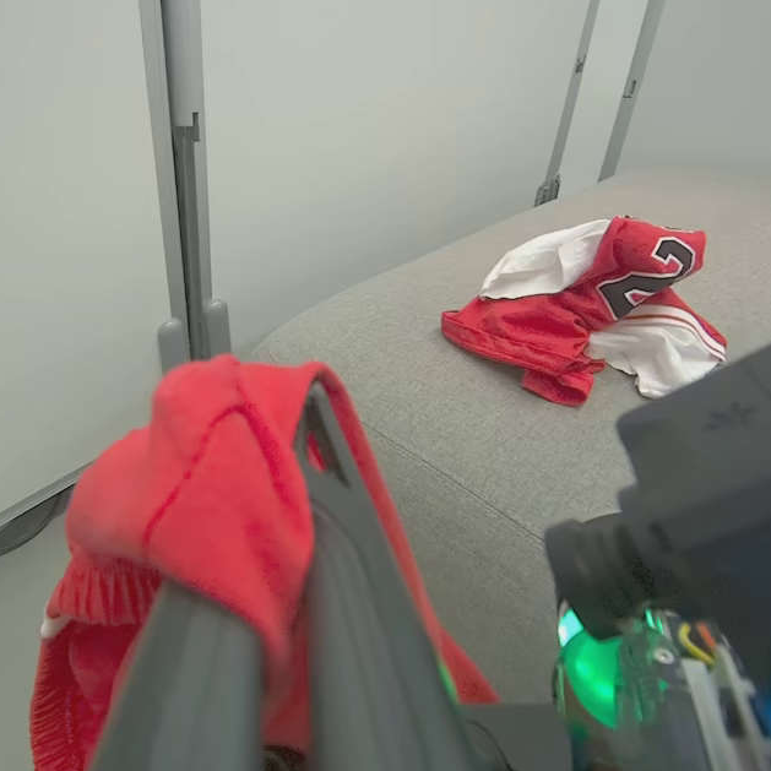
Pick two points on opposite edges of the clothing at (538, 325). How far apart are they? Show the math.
Actual span ≈ 18.5 cm
Edges: (453, 342), (679, 298)
Span in pixels = √((679 − 453)² + (342 − 298)²) = 230 px
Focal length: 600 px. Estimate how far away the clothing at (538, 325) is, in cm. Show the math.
Depth = focal length × actual span / span in pixels = 600 × 18.5 / 230 = 48.3 cm
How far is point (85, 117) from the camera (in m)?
0.60
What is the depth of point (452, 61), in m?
0.99
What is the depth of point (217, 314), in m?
0.85
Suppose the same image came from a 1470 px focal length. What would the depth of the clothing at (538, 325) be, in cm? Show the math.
Depth = focal length × actual span / span in pixels = 1470 × 18.5 / 230 = 118.2 cm
